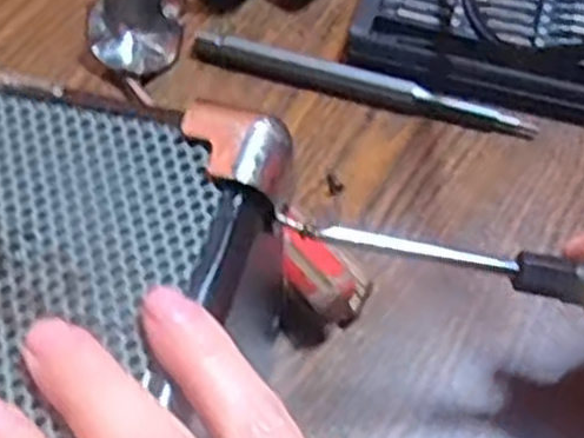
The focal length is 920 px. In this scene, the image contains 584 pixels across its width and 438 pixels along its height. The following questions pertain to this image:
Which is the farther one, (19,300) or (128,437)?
(19,300)

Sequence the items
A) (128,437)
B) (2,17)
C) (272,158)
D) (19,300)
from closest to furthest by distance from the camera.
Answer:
(128,437), (19,300), (272,158), (2,17)

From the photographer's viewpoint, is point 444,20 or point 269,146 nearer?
point 269,146

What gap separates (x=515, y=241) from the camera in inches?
12.98

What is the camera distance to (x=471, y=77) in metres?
0.36

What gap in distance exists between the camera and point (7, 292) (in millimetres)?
210

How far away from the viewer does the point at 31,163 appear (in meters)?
0.23

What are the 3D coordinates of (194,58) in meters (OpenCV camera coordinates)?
(-0.039, -0.064, 0.374)

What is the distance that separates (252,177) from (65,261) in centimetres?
4.8

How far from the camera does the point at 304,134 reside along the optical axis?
356 millimetres

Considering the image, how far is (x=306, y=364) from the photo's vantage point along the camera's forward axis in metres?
0.30

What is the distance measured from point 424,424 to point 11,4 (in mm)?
246

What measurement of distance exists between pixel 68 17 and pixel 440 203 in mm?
175

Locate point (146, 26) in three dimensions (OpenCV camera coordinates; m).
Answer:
(-0.058, -0.077, 0.375)

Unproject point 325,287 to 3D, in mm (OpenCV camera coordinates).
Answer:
(11, 22, 290)

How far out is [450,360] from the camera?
30.6cm

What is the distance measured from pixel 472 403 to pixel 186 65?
17.5cm

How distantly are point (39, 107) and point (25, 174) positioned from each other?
2.1 cm

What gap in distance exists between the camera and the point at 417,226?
0.34 m

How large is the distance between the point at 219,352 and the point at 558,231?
0.18 meters

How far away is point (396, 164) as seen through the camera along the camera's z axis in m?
0.35

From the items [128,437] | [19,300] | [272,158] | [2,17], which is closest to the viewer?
[128,437]

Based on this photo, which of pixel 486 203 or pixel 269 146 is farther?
pixel 486 203
